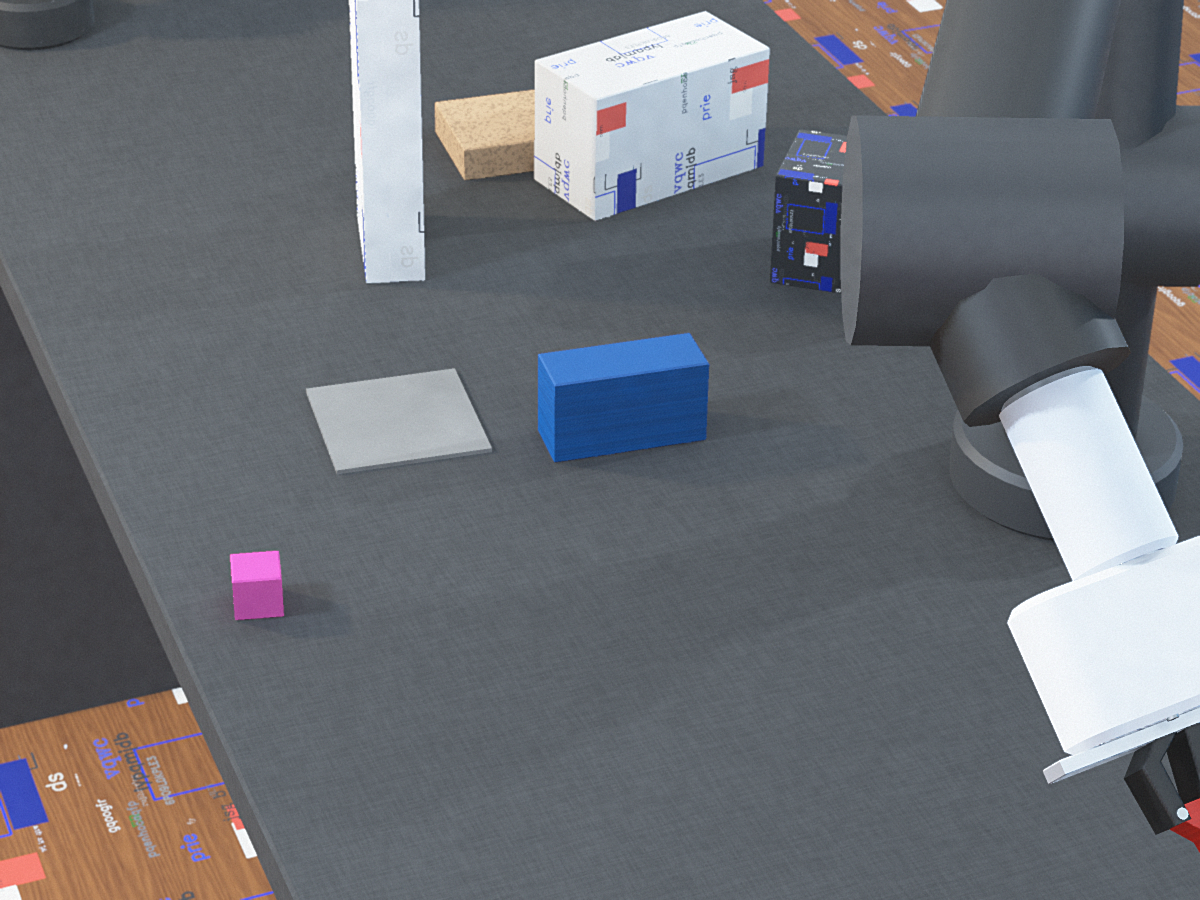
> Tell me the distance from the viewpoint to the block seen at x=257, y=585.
4.5 ft
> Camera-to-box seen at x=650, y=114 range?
5.7 ft
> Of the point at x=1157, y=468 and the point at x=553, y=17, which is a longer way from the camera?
the point at x=553, y=17
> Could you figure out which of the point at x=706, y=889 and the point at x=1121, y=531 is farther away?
the point at x=706, y=889
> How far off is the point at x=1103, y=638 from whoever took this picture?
3.4 ft
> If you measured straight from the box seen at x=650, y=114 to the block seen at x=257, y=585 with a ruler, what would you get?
1.6 ft
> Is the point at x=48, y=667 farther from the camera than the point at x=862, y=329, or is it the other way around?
the point at x=48, y=667
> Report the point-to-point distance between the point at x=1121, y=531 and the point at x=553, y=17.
3.4 ft
